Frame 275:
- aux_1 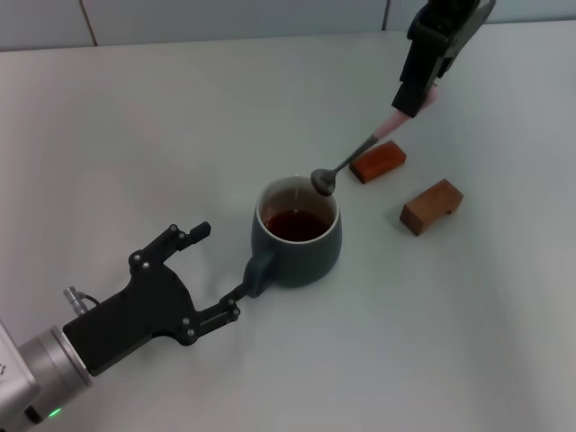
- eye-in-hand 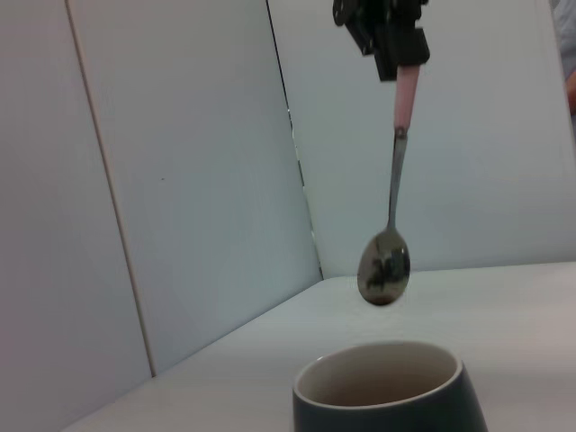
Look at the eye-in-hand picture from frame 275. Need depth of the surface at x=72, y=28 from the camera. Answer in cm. 56.8
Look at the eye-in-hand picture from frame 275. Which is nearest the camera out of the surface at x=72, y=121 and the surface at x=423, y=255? surface at x=72, y=121
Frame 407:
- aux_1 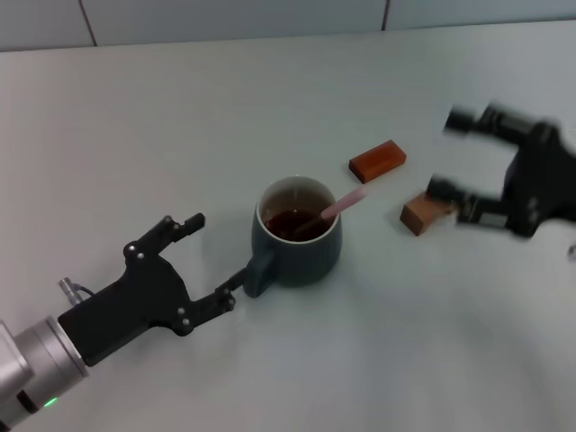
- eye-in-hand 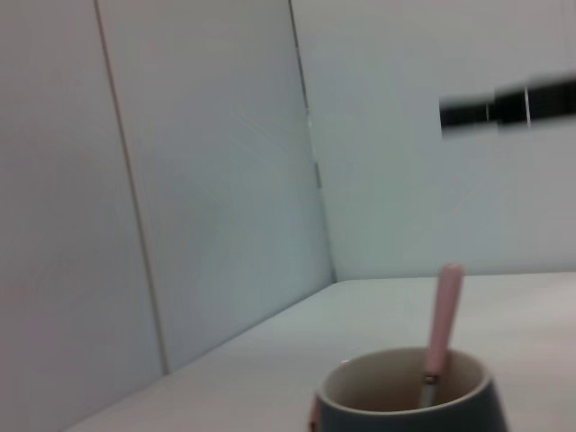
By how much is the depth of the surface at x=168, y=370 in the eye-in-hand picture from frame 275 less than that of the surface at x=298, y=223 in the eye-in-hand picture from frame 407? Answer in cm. 23.3
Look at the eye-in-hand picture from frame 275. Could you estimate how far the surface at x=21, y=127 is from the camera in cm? 50.9
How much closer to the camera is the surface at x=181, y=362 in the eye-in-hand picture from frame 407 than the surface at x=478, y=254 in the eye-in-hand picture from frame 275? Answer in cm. 16.1
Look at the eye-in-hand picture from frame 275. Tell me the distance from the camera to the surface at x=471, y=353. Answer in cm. 48.0
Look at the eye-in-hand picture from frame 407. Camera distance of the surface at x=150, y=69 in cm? 62.4
